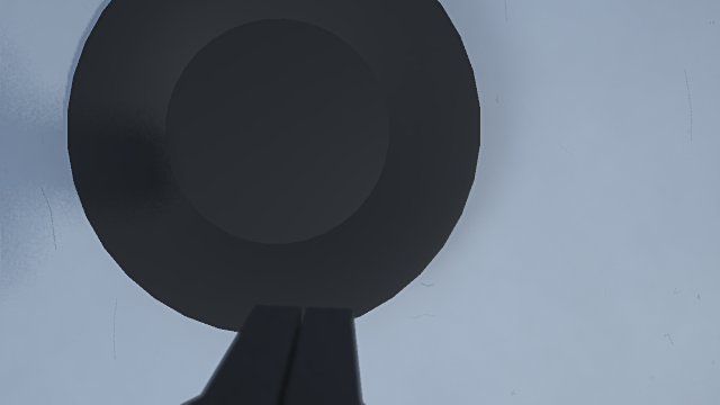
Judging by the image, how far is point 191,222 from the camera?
10.25 inches

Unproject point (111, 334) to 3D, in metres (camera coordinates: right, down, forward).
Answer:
(-0.126, 0.067, 0.268)

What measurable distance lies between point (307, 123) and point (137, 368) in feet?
0.50

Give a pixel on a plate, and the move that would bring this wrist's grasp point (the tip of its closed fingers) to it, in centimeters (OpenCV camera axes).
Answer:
[272, 149], offset (-3.2, -5.7, 15.8)

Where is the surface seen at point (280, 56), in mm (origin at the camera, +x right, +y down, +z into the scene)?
(-39, -73, 261)

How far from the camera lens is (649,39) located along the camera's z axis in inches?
10.25

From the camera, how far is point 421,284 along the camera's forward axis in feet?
0.86

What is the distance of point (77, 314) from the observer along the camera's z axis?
10.56 inches

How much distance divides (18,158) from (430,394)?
242 mm

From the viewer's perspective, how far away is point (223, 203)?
262 millimetres

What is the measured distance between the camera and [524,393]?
262 millimetres

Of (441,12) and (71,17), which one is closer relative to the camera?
(441,12)

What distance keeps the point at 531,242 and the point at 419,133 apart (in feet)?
0.26

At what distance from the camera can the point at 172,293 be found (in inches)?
9.87

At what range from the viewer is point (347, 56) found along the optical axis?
0.26 m

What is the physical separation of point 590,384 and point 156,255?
222 mm
